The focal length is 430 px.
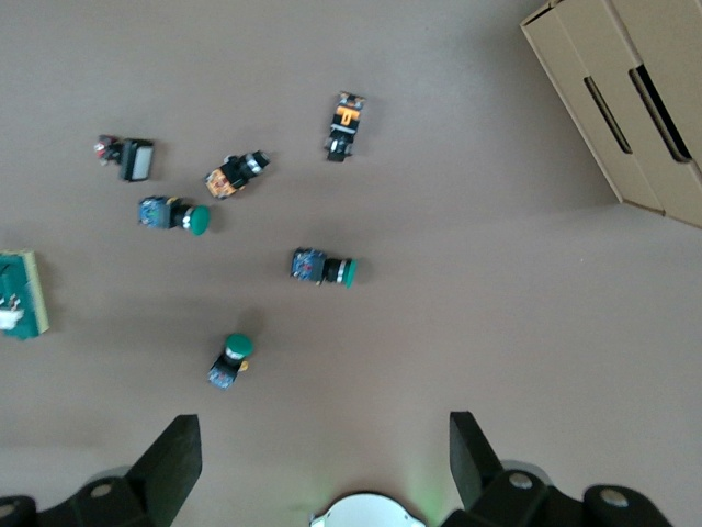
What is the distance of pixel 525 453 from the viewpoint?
63.9 centimetres

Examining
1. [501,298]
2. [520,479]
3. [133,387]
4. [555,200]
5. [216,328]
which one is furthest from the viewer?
[133,387]

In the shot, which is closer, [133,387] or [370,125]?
[370,125]

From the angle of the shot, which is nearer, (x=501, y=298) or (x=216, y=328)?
(x=501, y=298)

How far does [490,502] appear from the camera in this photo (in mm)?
96

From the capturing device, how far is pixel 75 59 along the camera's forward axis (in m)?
0.495

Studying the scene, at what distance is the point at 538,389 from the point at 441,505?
255 millimetres

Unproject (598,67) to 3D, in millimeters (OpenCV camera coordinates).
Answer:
(214, -173, 367)

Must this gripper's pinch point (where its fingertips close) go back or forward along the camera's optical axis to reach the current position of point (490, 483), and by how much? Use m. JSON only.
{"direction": "back", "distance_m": 0.056}

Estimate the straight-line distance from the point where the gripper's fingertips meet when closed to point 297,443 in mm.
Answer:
543

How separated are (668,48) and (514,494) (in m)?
0.316

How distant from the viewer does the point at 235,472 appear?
0.683 metres

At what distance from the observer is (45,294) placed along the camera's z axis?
0.598m

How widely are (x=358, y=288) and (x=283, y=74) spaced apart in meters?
0.277

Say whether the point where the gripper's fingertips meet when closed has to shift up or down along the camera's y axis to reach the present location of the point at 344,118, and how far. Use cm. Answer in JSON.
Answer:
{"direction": "up", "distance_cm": 22.2}

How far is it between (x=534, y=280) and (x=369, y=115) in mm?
297

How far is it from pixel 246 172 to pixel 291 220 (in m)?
0.081

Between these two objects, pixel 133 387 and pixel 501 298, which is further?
pixel 133 387

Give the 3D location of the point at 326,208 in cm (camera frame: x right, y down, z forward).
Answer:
(-3.4, -7.2, 53.5)

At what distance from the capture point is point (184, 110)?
506mm

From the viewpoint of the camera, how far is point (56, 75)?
502 millimetres

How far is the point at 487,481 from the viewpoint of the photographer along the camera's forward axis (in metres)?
0.112

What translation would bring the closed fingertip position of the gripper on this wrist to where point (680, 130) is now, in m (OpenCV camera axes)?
(0.259, -0.162, 0.155)

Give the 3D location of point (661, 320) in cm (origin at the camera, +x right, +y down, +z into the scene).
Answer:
(40.9, 7.3, 55.7)

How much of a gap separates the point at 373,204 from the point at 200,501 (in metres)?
0.578

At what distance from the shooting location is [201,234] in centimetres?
53.8

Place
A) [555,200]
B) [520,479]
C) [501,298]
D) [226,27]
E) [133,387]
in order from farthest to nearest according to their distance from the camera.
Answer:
[133,387], [501,298], [555,200], [226,27], [520,479]
